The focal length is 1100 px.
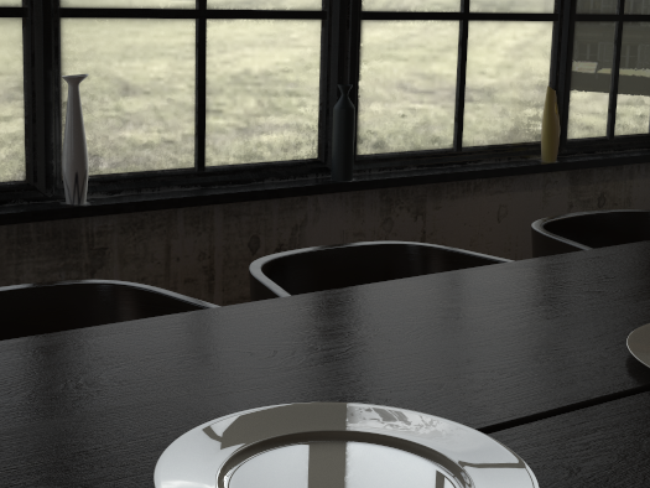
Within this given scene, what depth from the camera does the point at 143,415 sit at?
5.81 ft

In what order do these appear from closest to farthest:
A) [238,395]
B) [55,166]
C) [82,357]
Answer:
1. [238,395]
2. [82,357]
3. [55,166]

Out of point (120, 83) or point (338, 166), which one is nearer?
point (120, 83)

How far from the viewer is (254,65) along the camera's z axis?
3.84 metres

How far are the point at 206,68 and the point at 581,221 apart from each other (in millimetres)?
1352

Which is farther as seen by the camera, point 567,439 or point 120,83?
point 120,83

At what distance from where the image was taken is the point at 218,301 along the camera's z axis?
3.83 m

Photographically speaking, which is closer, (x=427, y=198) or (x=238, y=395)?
(x=238, y=395)

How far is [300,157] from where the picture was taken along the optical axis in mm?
4033

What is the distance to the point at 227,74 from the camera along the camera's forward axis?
12.4 ft

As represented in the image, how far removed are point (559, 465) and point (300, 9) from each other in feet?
8.45

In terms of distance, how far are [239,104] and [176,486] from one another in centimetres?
250

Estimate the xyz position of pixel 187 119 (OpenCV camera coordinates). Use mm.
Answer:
(-472, -426, 3731)

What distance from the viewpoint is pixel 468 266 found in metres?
3.02

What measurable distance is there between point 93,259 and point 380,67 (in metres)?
1.36

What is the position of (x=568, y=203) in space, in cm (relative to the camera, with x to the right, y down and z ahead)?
(105, -17, 476)

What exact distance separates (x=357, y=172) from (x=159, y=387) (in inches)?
92.3

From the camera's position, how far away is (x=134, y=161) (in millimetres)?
3647

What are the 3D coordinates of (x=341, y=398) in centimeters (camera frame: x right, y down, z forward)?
(3, 26, 188)

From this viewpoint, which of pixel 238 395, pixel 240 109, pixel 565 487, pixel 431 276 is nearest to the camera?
pixel 565 487

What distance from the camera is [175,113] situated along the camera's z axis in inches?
146

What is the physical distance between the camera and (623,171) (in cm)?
492

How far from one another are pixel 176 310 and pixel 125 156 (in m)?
1.25
